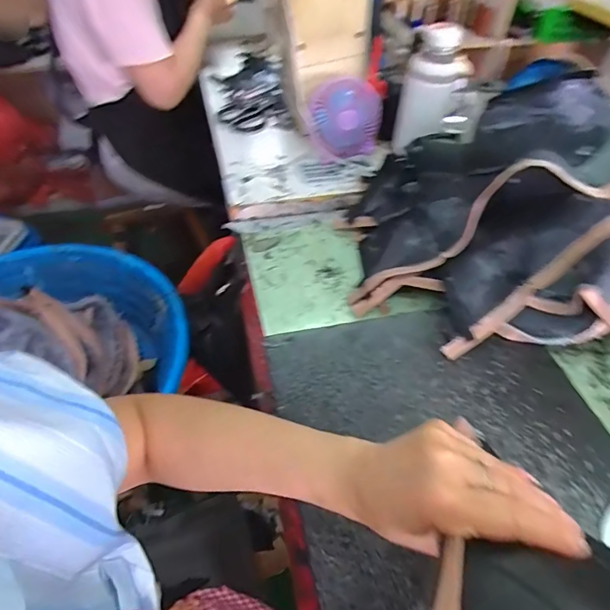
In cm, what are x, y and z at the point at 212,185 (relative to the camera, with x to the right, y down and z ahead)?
(-26.8, -34.7, 119.8)

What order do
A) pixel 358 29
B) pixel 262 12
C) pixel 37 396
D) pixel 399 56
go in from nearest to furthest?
pixel 37 396 → pixel 358 29 → pixel 399 56 → pixel 262 12

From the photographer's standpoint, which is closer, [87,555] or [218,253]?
[87,555]

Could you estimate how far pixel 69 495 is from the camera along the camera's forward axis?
9.34 inches

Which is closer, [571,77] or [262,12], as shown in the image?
[571,77]

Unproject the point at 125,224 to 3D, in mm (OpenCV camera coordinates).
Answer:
(-479, -217, 1111)

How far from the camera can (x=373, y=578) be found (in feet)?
1.140

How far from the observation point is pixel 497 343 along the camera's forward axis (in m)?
0.511

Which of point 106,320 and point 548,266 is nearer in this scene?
point 548,266

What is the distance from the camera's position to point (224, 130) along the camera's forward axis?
79.7 centimetres

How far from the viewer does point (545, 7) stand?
61.58 inches

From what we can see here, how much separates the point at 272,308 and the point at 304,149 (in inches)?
14.24

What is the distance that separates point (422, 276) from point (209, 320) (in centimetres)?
37.1

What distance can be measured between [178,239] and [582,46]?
177.5cm

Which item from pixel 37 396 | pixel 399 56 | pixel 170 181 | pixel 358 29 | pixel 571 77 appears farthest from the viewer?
pixel 170 181

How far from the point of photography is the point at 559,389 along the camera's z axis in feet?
1.572

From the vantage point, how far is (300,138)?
0.788 meters

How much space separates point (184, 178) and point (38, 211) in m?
0.768

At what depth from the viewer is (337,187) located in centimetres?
71.2

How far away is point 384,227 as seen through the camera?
2.112ft

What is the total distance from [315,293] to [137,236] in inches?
40.67

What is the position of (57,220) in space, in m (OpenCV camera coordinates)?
(-0.939, -0.322, 1.588)

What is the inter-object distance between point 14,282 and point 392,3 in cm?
161.4
